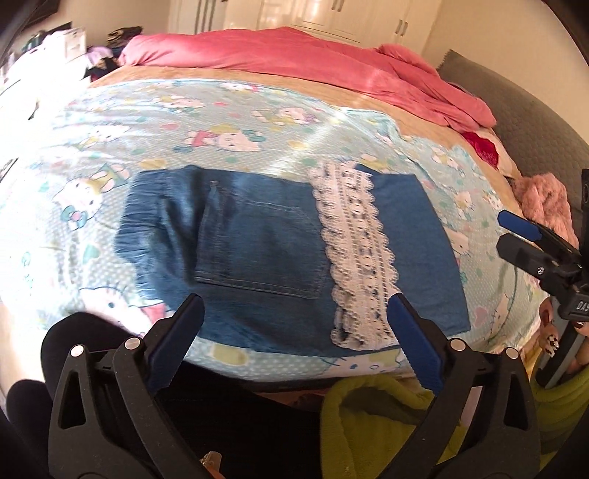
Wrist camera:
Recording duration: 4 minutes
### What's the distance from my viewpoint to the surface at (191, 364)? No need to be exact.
15 cm

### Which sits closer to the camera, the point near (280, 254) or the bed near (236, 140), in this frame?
The point near (280, 254)

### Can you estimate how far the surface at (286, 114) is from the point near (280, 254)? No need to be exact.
33 cm

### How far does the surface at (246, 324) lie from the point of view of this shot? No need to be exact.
14 cm

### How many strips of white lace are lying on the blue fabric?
One strip

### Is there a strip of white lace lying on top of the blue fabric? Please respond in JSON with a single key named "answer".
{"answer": "yes"}

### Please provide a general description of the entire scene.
The photo shows a bed covered with a pale, cartoon-patterned sheet, on which pieces of blue fabric and a strip of white lace are laid out. A bright pink cloth lies across the far side of the bed, with pale cabinets behind it. Black gripper parts with blue pads are visible in the foreground and at the right edge.

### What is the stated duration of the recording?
The stated duration of the recording is 4 minutes.

